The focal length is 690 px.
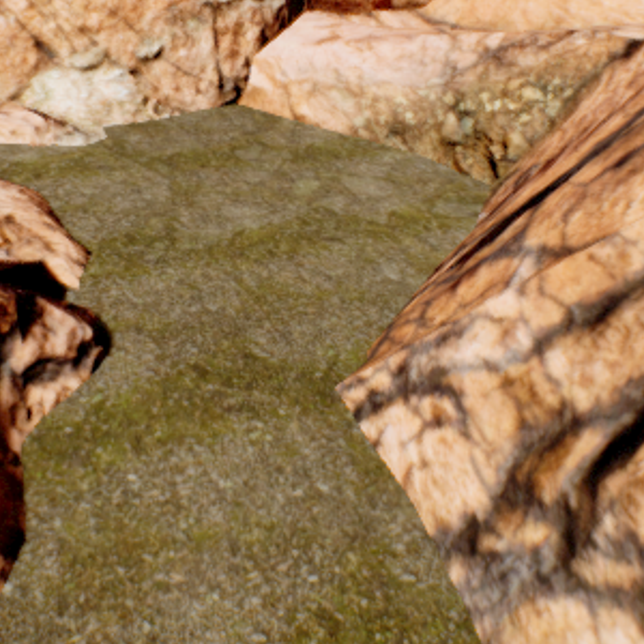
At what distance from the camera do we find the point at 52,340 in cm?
763

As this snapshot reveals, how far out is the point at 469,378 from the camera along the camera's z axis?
723 cm

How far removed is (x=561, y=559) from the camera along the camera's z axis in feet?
20.2

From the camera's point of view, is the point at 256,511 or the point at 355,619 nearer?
the point at 355,619

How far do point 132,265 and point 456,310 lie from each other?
4.55m

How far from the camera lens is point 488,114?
1350 centimetres

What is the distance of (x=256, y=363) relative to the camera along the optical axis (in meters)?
8.60

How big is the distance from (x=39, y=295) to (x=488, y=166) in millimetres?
9059

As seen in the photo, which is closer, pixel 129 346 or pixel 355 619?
pixel 355 619

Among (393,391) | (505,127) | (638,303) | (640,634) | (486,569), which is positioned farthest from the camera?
(505,127)

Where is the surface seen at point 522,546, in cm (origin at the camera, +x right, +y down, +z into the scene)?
(164, 179, 645)

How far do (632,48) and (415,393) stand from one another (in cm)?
775

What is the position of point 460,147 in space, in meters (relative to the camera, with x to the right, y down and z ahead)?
(2.82, -3.67, 14.07)

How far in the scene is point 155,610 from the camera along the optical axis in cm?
605

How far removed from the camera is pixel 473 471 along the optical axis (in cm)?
700

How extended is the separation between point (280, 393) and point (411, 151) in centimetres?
830

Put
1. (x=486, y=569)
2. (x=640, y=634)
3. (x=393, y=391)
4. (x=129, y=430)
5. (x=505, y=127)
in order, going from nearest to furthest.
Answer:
(x=640, y=634)
(x=486, y=569)
(x=129, y=430)
(x=393, y=391)
(x=505, y=127)

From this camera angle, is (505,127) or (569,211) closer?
(569,211)

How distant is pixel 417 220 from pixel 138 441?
22.5ft

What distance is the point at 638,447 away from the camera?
5464 millimetres

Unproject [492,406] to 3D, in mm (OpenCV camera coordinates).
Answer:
(1575, 724, 6969)

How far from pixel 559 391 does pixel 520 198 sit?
454 centimetres

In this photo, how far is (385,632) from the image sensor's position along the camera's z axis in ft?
21.0
